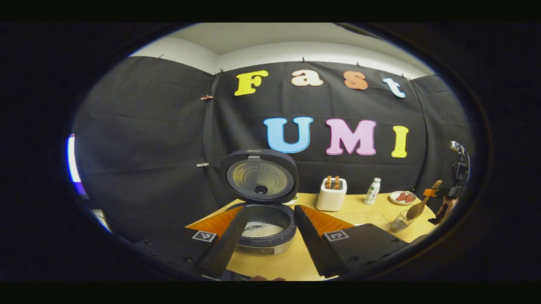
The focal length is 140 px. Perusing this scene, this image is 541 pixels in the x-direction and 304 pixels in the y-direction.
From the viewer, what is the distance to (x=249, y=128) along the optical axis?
0.96 metres

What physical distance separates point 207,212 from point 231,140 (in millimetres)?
825

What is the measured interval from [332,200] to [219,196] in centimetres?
95.0

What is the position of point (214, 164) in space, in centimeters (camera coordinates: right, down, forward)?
(-47.2, 9.9, 107.4)

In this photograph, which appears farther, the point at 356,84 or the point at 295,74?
the point at 295,74

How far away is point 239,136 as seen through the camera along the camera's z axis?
96.2 cm

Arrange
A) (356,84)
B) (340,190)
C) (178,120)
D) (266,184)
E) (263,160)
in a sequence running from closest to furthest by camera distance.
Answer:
1. (263,160)
2. (266,184)
3. (340,190)
4. (356,84)
5. (178,120)

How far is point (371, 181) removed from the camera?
699 mm

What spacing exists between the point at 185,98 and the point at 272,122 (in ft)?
2.46

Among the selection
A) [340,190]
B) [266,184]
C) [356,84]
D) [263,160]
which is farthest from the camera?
[356,84]

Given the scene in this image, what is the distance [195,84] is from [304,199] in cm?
134.6

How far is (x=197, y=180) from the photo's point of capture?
3.342 feet

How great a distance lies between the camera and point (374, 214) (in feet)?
1.51

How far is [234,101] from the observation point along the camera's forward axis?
988mm

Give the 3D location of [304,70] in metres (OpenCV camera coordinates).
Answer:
(0.265, -0.739, 0.826)

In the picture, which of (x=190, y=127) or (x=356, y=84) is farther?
(x=190, y=127)

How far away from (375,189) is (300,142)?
0.59m

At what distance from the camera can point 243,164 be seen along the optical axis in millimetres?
368

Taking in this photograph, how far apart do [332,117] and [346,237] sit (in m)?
0.89

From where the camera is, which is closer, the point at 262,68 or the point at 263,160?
the point at 263,160

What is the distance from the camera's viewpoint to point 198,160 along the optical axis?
3.365ft

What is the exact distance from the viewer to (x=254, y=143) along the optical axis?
0.95 metres

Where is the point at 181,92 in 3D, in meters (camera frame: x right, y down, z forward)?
(-0.704, -0.568, 0.794)
